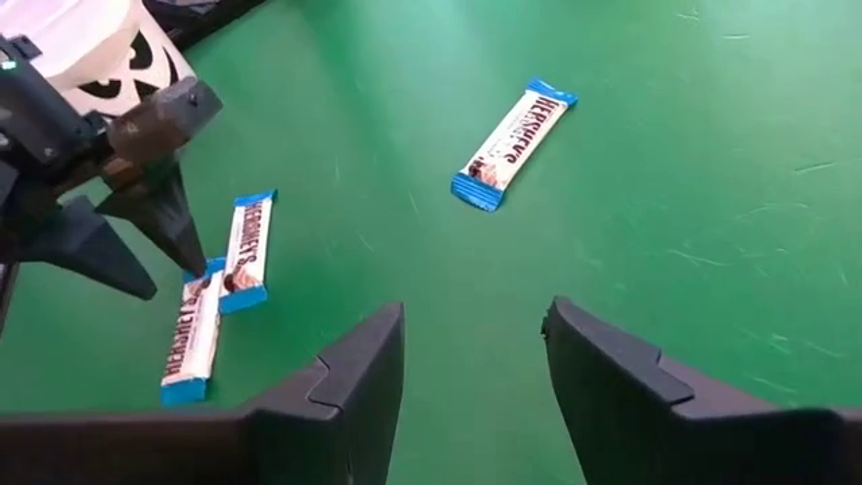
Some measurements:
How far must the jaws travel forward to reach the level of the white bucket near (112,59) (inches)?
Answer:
12.0 in
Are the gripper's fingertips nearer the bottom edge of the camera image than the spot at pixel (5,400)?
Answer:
no
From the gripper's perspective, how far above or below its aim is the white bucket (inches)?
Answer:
2.8 in up
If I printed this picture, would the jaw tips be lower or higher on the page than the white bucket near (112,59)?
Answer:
lower
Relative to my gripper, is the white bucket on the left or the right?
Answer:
left
